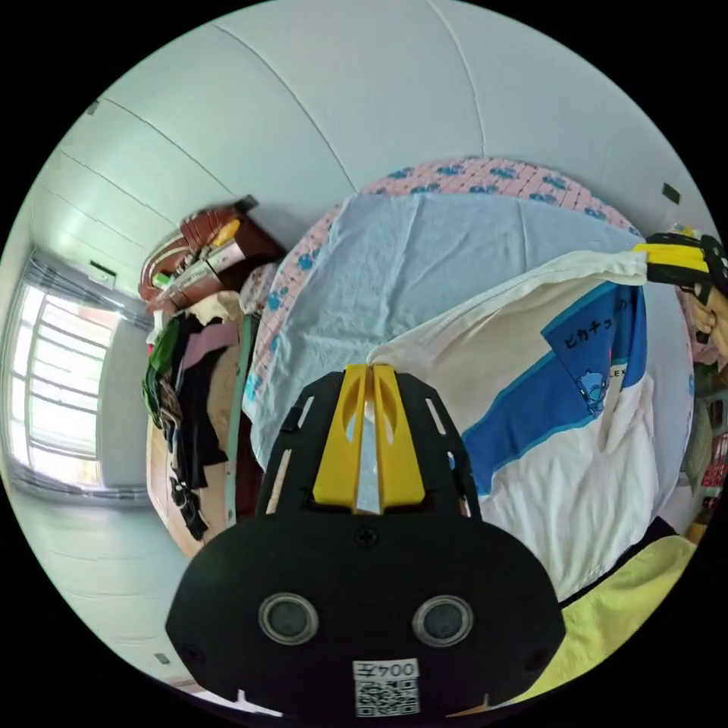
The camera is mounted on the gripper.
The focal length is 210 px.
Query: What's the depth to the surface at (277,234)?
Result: roughly 115.6 cm
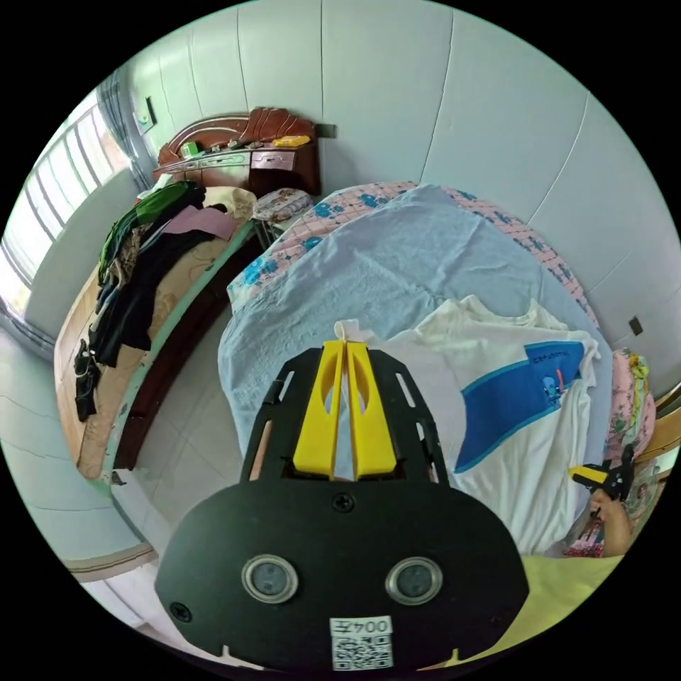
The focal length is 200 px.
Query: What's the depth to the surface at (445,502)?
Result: roughly 4.4 cm
